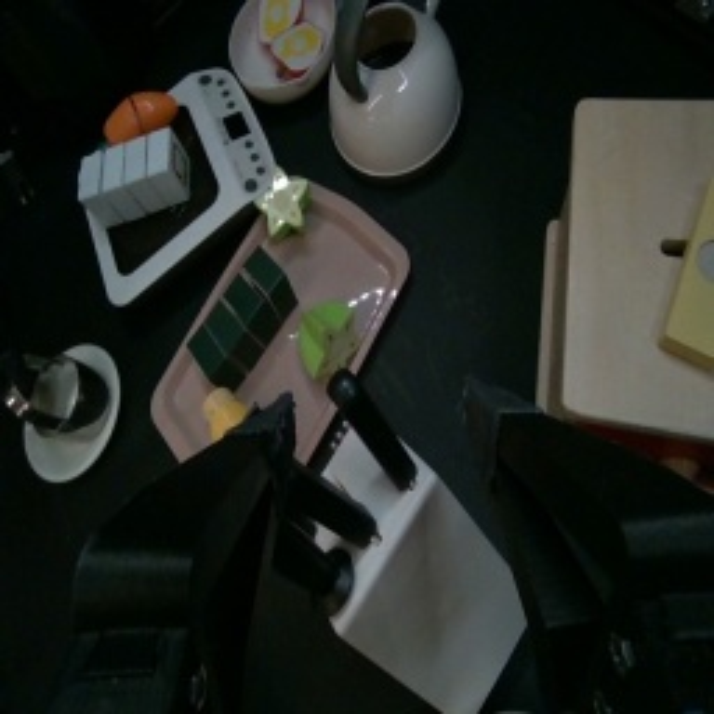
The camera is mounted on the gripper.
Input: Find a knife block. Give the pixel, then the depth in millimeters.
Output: (422, 587), 214mm
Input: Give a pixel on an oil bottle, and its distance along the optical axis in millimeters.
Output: I can't find the oil bottle in this picture.
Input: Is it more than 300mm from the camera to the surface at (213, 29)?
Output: Yes
